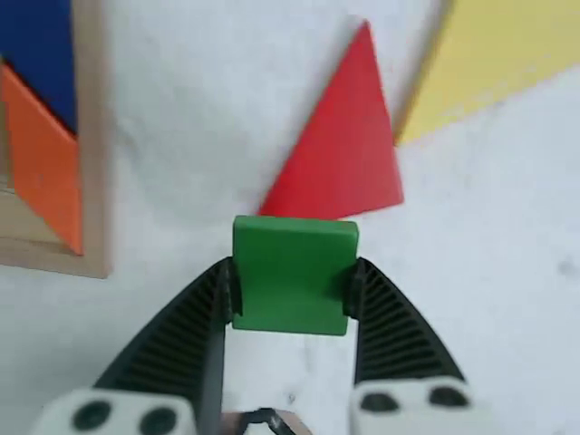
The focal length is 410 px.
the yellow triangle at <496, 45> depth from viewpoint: 6 inches
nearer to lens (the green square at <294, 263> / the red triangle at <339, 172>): The green square
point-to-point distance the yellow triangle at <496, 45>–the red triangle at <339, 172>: 3 inches
